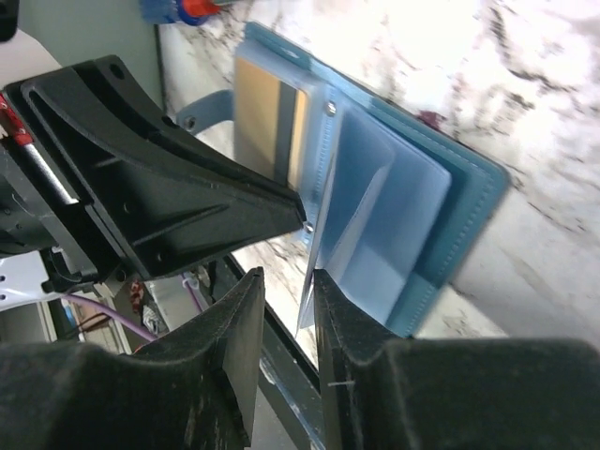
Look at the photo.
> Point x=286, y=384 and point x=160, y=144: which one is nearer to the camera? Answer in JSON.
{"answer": "point x=160, y=144"}
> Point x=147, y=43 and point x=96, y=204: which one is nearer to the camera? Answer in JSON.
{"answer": "point x=96, y=204"}
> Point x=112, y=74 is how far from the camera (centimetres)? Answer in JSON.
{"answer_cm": 17}
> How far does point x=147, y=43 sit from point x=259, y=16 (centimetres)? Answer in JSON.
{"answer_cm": 17}
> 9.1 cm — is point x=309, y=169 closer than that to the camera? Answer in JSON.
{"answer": false}
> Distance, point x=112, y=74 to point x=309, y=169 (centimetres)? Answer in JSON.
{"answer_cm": 10}
